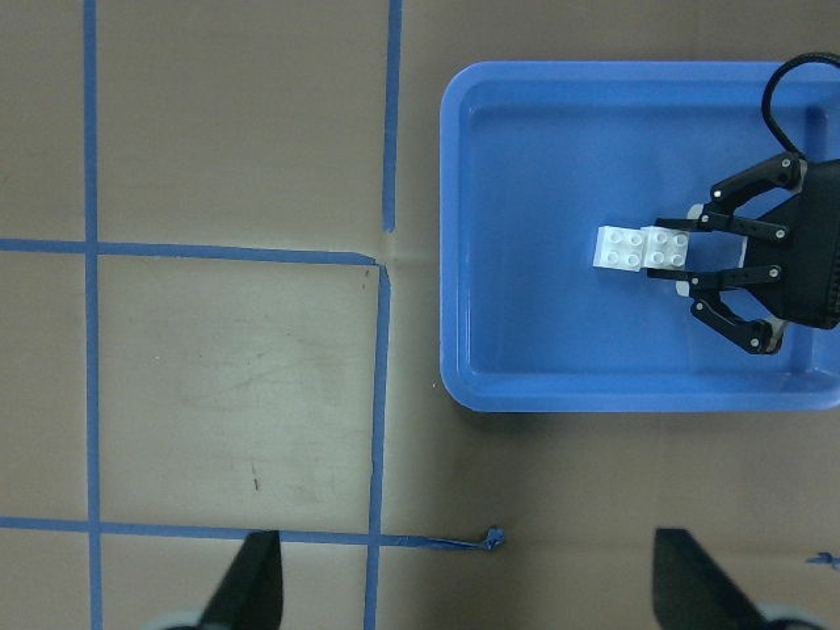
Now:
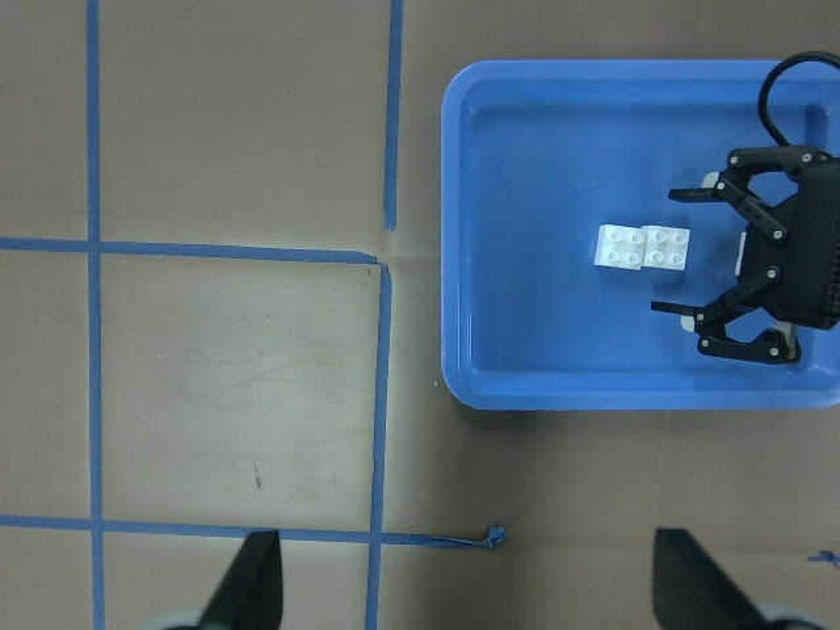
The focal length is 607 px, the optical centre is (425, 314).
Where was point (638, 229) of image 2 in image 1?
[637, 230]
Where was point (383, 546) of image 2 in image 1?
[382, 548]
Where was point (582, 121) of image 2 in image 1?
[580, 122]
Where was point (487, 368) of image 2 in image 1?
[486, 369]
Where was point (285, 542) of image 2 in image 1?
[284, 544]
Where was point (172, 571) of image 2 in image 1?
[170, 573]
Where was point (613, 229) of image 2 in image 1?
[612, 230]
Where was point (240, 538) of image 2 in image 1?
[239, 539]
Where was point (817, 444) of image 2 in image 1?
[815, 445]
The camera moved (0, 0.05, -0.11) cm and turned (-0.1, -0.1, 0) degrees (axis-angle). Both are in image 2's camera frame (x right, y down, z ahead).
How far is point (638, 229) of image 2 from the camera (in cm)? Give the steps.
Match in image 1: (637, 230)
Lens distortion: small
With the camera's turn undone = (637, 230) rotated by (0.1, 0.1, 0) degrees = (638, 229)
Shift in x = 638 - 638 = 0 px, too small to triangulate
Estimated depth ≈ 47.5 cm
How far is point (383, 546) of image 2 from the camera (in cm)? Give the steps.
Match in image 1: (382, 548)
Lens distortion: small
With the camera's turn undone = (382, 548) rotated by (0.1, 0.1, 0) degrees = (383, 547)
Shift in y = 547 - 546 = 1 px, too small to triangulate
Estimated depth ≈ 52.7 cm
